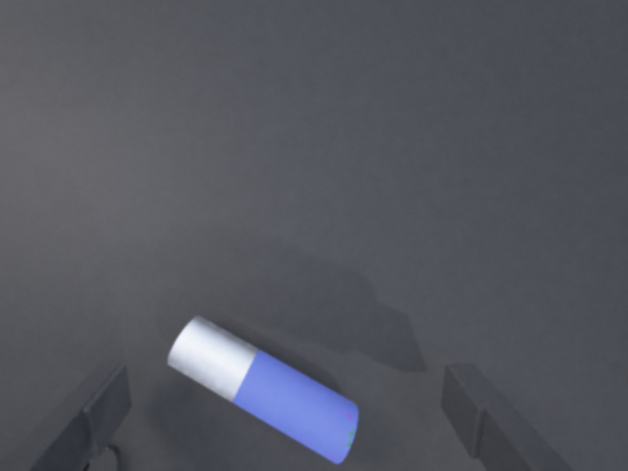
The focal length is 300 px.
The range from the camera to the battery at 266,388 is 3.8 inches.
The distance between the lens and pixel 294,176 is 5.3 inches.
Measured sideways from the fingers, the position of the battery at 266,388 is 0.2 inches left.
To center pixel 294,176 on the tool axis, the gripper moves 0.1 inches right and 2.6 inches up.
